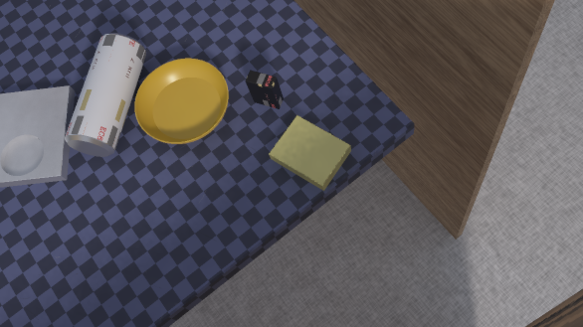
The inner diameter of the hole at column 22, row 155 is 5.0cm.
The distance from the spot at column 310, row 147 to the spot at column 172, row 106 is 17.2cm.
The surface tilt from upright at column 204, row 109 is 90 deg.
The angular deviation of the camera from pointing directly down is 23 deg.
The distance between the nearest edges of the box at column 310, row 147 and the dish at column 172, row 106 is 6.6cm.
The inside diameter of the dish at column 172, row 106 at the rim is 10.3cm.
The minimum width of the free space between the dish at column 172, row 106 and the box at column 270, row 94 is 2.4cm.
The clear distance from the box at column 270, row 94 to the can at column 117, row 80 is 13.4cm.
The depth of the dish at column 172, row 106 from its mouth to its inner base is 2.0cm.
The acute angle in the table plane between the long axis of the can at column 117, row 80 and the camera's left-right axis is 79 deg.
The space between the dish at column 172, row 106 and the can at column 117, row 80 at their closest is 0.7cm.
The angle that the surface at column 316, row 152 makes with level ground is 0 deg.
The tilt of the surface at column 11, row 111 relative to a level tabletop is 0 deg.
